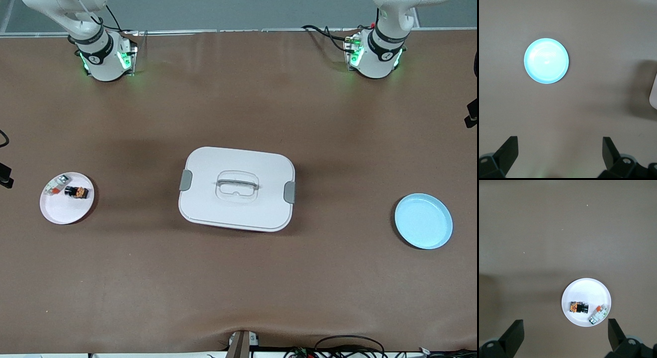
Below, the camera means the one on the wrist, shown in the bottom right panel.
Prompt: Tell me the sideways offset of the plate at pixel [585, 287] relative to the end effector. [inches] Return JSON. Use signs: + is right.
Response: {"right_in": 2.1}

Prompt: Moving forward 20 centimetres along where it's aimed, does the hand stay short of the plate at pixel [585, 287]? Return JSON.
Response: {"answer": true}

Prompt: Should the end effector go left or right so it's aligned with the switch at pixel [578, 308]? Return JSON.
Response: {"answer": "right"}

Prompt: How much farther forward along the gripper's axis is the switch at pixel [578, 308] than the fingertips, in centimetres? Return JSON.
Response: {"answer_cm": 34.5}

